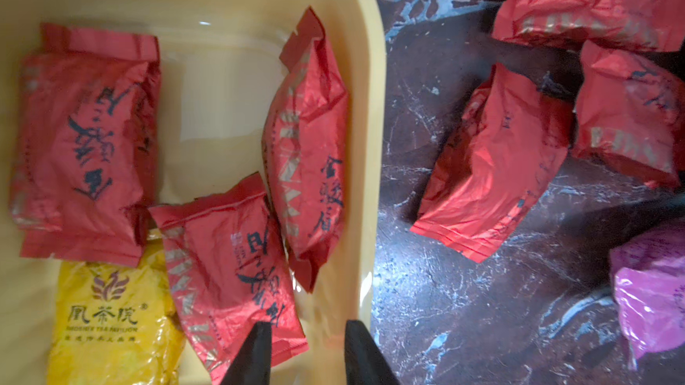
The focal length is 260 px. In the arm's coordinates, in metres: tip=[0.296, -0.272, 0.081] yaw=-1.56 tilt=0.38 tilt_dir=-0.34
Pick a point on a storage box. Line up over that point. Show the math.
Storage box: pixel (375, 151)
Spot straight below the gripper: (296, 281)
Offset right in the picture: about 0.024 m
Offset up in the picture: about 0.060 m
Picture right, in the arm's axes = (cos(yaw), sin(yaw)) = (cos(-1.56), sin(-1.56)) = (0.011, -1.000)
Picture up, in the arm's axes = (-sin(yaw), cos(yaw)) = (1.000, 0.011)
Move = offset right * picture right + offset up * picture up = 0.024 * (0.011, -1.000) + 0.060 * (1.000, 0.011) = (0.060, -0.023) m
Target = tip + move = (0.296, -0.272) + (0.060, -0.023) = (0.356, -0.295) m
Distance to move = sqrt(0.060^2 + (-0.023)^2) = 0.064 m
Lined up already (within 0.02 m)? 0.064 >= 0.02, so no
